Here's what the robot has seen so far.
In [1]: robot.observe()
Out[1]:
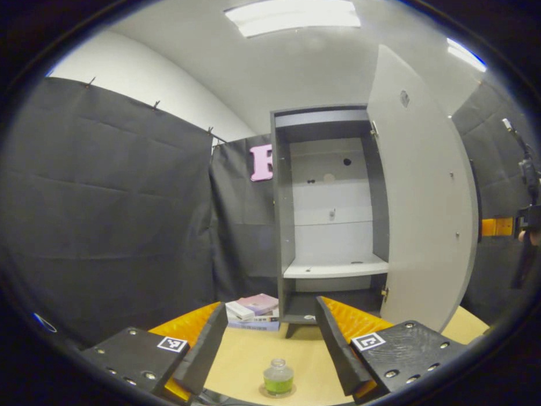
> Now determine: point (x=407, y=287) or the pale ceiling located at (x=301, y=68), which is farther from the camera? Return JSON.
{"result": "pale ceiling located at (x=301, y=68)"}
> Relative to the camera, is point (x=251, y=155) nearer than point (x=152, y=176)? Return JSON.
{"result": false}
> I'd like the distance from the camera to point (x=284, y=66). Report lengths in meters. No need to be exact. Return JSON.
{"result_m": 1.7}
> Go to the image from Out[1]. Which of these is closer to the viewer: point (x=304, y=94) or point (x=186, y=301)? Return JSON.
{"result": "point (x=186, y=301)"}
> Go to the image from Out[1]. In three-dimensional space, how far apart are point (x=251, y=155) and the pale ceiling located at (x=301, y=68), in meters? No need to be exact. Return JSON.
{"result_m": 1.6}
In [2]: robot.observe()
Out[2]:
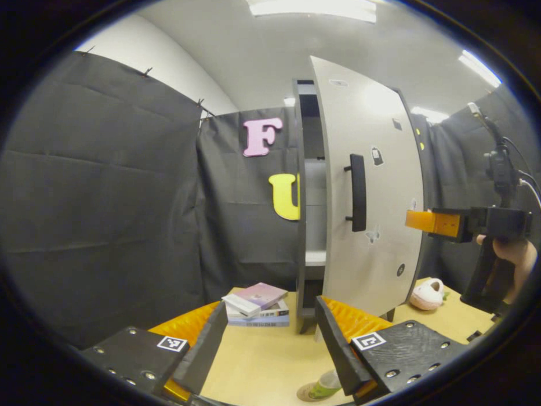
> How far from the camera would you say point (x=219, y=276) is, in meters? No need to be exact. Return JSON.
{"result_m": 1.1}
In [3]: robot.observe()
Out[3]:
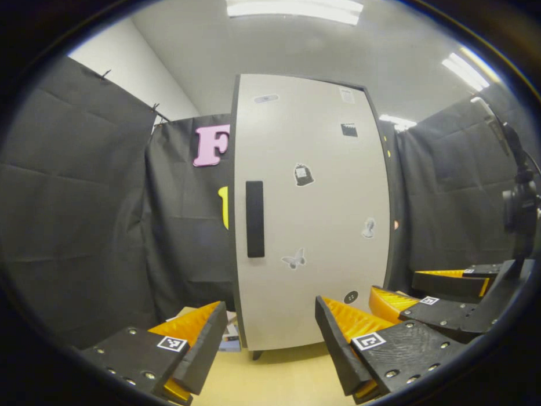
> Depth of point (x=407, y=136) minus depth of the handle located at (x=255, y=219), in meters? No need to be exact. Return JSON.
{"result_m": 0.7}
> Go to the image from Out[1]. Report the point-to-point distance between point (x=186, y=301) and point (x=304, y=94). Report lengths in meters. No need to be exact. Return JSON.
{"result_m": 3.0}
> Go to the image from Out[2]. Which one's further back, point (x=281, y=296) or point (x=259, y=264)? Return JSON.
{"result": "point (x=259, y=264)"}
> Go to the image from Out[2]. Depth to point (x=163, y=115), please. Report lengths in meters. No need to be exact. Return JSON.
{"result_m": 0.9}
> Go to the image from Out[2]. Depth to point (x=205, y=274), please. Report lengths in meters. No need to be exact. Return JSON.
{"result_m": 1.1}
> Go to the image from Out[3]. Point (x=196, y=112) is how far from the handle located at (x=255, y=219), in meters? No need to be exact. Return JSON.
{"result_m": 2.9}
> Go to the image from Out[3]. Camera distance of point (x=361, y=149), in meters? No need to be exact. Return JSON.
{"result_m": 0.4}
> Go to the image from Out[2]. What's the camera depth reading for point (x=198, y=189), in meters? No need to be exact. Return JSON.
{"result_m": 1.1}
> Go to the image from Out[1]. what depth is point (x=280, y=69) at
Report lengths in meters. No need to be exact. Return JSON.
{"result_m": 1.8}
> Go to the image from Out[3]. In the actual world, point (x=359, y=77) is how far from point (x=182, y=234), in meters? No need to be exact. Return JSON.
{"result_m": 2.6}
